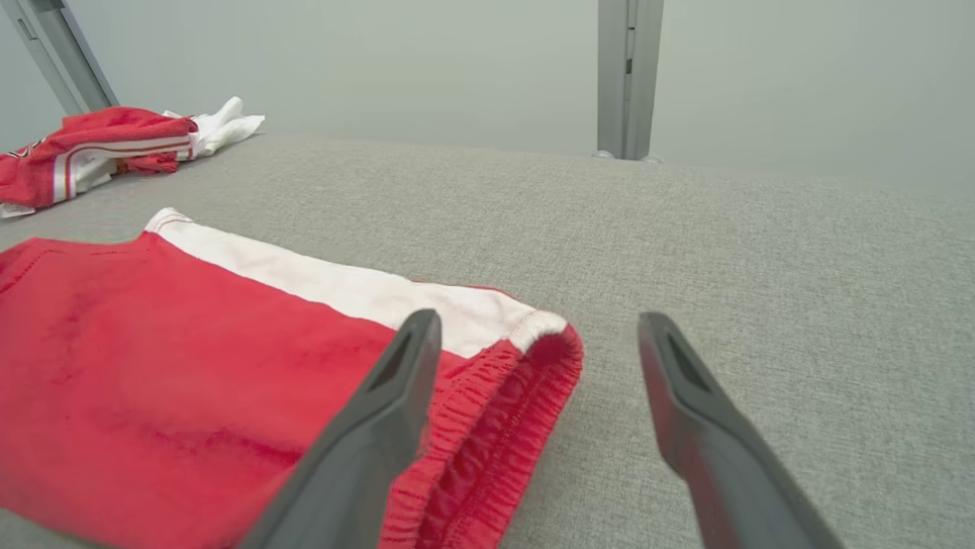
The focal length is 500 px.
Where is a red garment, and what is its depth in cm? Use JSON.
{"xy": [33, 176], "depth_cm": 42.7}
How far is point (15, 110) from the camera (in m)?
0.845
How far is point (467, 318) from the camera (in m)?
0.237
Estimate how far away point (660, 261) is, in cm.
29.3
